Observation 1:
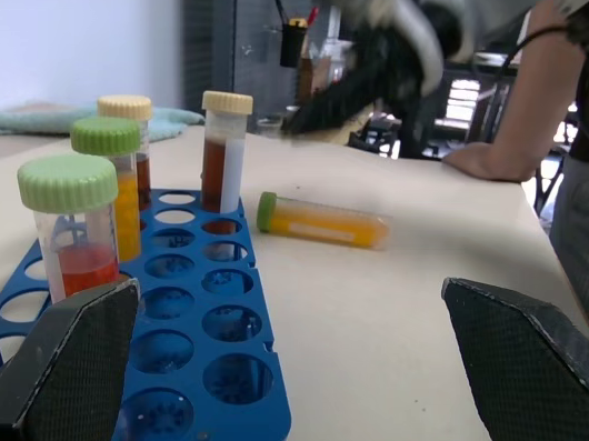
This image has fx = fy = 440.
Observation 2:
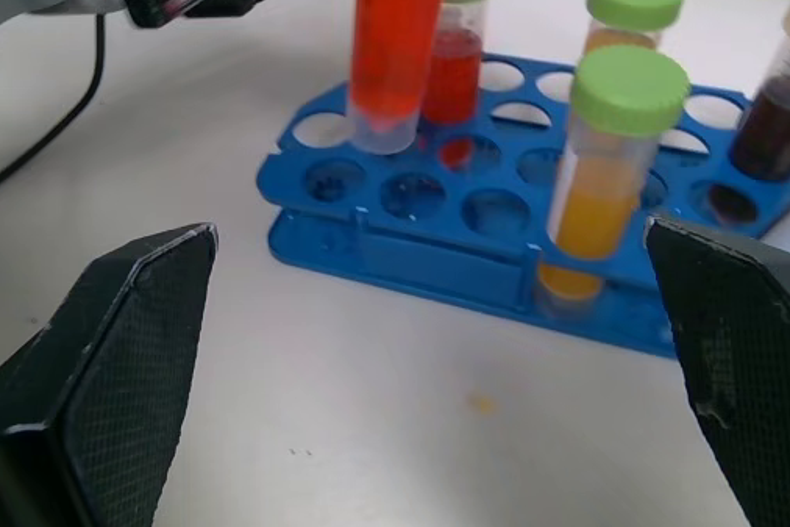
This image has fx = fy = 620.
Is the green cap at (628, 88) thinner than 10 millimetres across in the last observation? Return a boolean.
False
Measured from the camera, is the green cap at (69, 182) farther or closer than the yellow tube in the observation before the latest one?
Closer.
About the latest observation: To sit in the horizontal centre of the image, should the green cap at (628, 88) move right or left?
Left.
